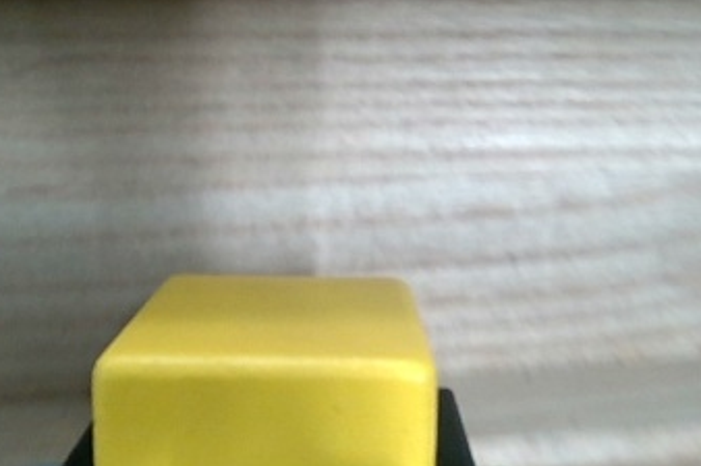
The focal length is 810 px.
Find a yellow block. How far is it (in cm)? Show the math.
Pixel: (264, 406)
Edge pixels: (96, 454), (434, 454)
Apparent size = 434 - 96 = 338 px
Real size: about 5.0 cm
Distance from the camera = focal length * real size / apparent size = 810 * 5.0 / 338 = 12.0 cm
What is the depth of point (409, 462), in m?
0.116
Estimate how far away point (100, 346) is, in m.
0.210
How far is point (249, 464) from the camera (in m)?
0.117
